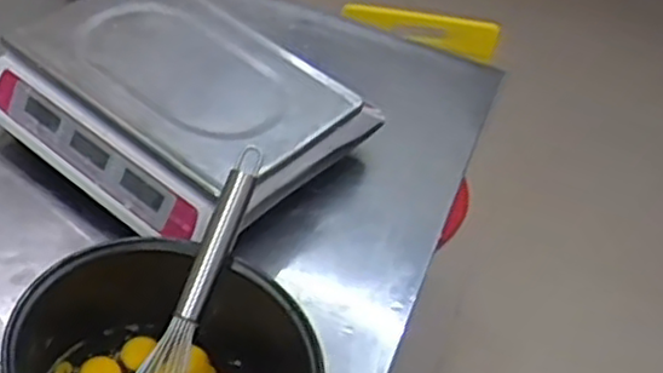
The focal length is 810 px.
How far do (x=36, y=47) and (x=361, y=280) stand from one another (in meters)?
0.42

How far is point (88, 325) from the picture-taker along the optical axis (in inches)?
27.16

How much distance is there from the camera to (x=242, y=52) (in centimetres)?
92.7

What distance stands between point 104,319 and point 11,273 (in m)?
0.14

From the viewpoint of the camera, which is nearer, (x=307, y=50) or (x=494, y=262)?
(x=307, y=50)

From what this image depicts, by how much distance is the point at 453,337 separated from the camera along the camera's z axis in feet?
6.61

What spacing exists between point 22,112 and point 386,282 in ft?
1.43

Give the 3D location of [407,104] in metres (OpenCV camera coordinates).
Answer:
(0.111, -0.125, 1.358)

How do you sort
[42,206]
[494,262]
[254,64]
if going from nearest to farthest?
[42,206]
[254,64]
[494,262]

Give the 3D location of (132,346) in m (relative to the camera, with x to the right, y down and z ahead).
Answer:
(-0.175, 0.142, 0.700)

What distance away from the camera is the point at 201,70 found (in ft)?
2.90

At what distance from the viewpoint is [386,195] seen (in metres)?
0.96

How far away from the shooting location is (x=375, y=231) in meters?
0.95

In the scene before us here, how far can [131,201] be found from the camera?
0.80 m

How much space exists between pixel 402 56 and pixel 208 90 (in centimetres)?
46.8

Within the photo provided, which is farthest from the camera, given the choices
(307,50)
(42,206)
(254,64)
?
(307,50)

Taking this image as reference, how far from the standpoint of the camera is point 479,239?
5.993ft

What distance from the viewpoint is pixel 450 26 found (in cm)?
145.4

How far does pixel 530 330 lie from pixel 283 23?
111.6cm

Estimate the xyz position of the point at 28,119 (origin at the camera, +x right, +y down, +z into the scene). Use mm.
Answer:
(-323, -76, 842)

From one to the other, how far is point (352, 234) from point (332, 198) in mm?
47

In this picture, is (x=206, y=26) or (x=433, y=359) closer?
(x=206, y=26)

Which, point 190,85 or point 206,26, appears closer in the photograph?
point 190,85
